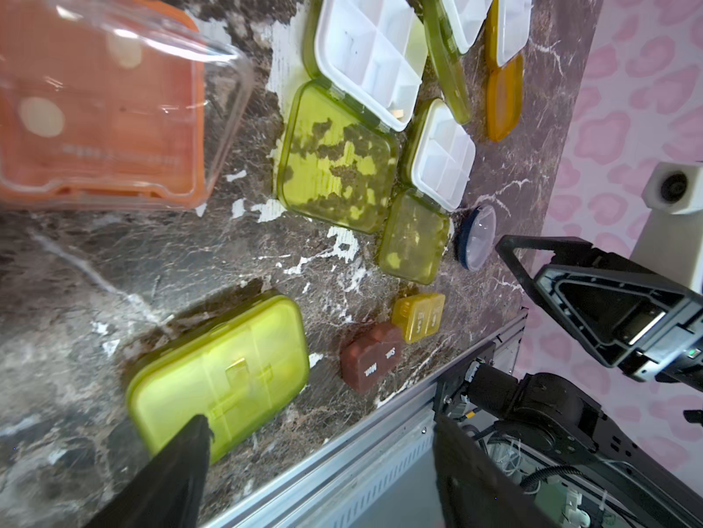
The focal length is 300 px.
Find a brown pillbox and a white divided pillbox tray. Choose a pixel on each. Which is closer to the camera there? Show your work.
Brown pillbox: at (372, 354), depth ≈ 24.4 cm
White divided pillbox tray: at (369, 34), depth ≈ 16.9 cm
Compare the depths: 16.9 < 24.4
Answer: white divided pillbox tray
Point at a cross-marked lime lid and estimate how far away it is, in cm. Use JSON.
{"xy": [337, 169], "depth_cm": 19.9}
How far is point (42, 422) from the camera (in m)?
0.126
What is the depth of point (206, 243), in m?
0.154
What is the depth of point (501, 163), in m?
0.385
